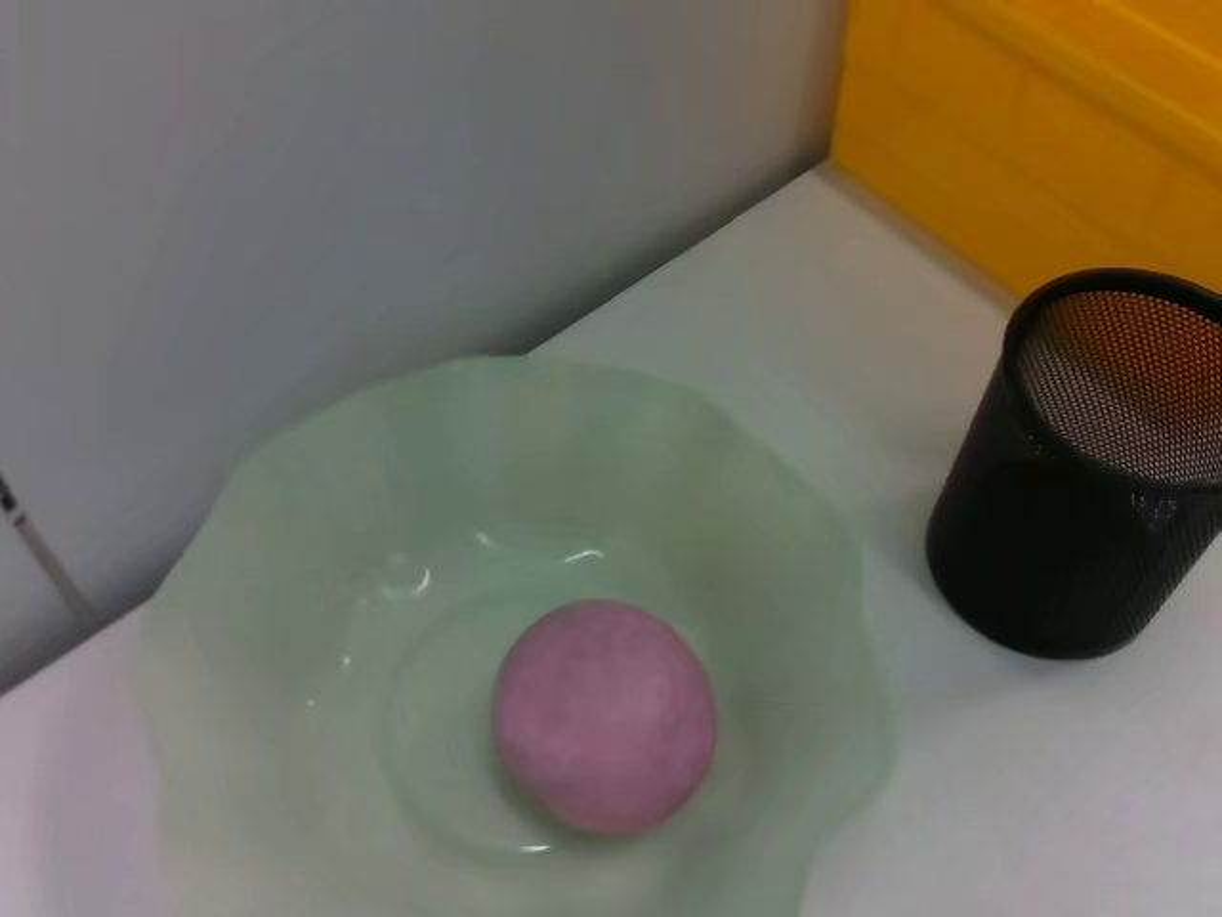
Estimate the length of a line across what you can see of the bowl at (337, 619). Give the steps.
Physical span ≈ 20.8 cm
Edge pixels: (144, 637), (867, 637)
Span in pixels = 867 − 144 = 723 px
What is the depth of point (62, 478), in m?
0.368
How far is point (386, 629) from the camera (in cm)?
39.5
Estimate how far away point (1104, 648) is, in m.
0.385
